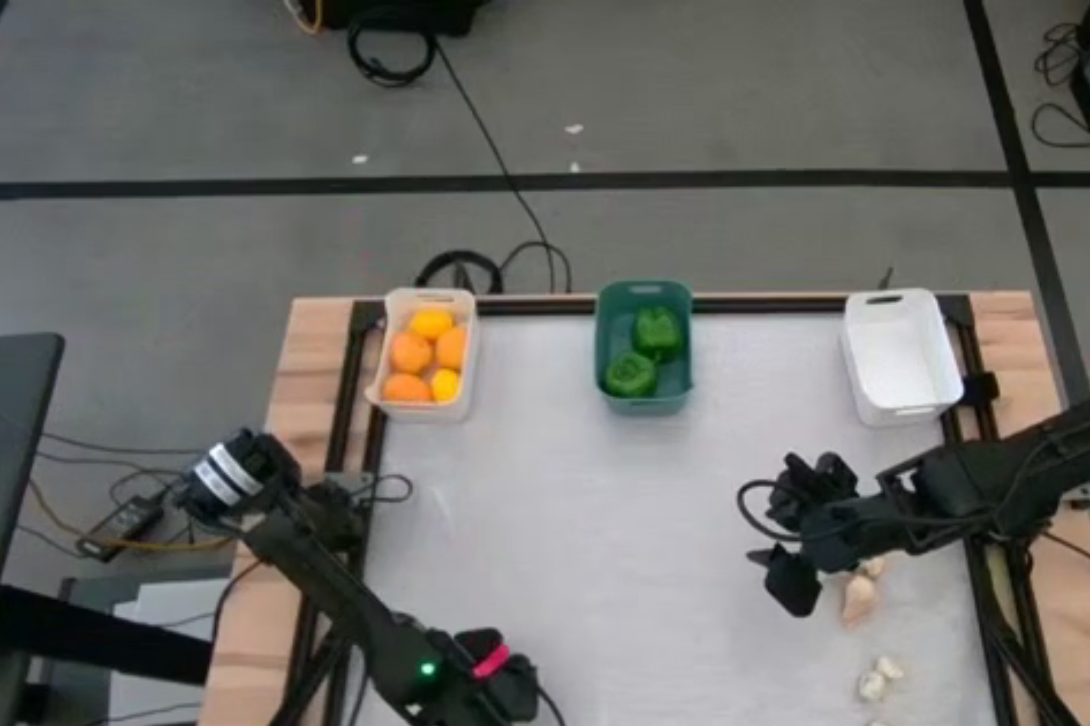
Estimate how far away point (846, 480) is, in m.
0.822
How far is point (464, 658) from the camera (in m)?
0.735
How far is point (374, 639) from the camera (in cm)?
68.5
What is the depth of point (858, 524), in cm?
63.8
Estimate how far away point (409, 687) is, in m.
0.696
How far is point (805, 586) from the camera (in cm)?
74.5
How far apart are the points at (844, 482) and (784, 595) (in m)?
0.157
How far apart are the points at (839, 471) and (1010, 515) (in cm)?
25.5
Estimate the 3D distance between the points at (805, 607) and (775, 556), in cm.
6.0
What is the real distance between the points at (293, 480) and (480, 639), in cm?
32.4
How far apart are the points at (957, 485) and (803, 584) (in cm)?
18.6
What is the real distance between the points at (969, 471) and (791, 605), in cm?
22.0
